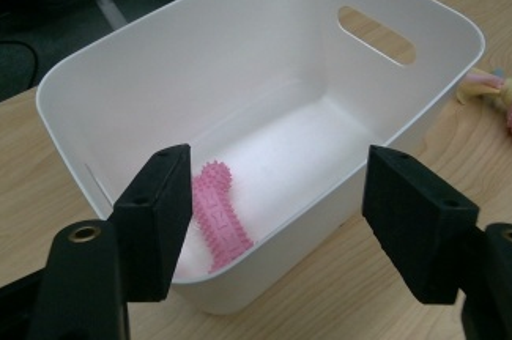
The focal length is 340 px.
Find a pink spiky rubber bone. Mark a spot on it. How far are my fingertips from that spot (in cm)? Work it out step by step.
Where the fingertips would meet: pixel (275, 174), depth ≈ 11.4 cm
Pink spiky rubber bone: pixel (227, 241), depth ≈ 27.6 cm
Ahead = object depth − fingertip depth = 27.6 − 11.4 = 16.2 cm
Right of the fingertips ≈ -2.4 cm
Down from the fingertips ≈ 6.5 cm
Total distance = √(ahead² + right² + down²) = √(16.2² + (-2.4)² + 6.5²) = 17.6 cm
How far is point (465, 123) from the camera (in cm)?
36.3
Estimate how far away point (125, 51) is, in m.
0.26
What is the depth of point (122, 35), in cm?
24.7
